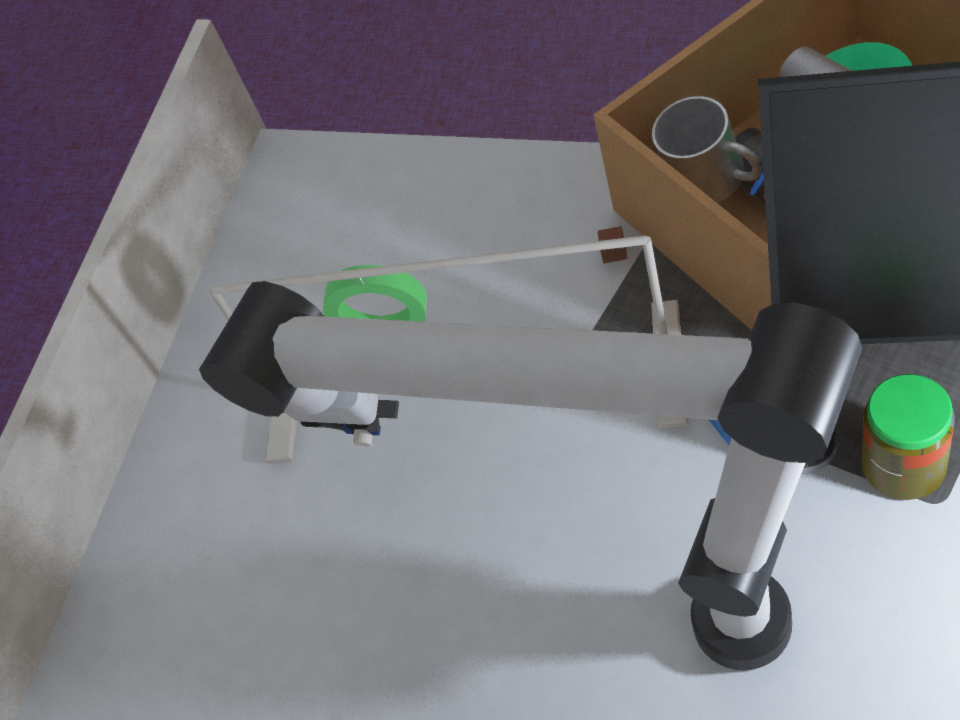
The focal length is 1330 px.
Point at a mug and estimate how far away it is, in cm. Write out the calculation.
Location: (695, 134)
Edges: (673, 104), (732, 193)
Size in the image = √((732 - 673)² + (193 - 104)²) = 107 px
True size ≈ 12.0 cm
Depth = focal length · true size / size in the image = 1330 · 12.0 / 107 = 149.2 cm
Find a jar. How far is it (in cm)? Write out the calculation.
Location: (907, 436)
Edges: (863, 430), (950, 443)
Size in the image = √((950 - 863)² + (443 - 430)²) = 88 px
True size ≈ 7.9 cm
Depth = focal length · true size / size in the image = 1330 · 7.9 / 88 = 119.4 cm
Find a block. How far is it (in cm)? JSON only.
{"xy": [613, 253], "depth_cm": 154.9}
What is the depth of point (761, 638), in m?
1.25
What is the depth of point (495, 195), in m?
1.66
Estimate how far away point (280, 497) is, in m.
1.49
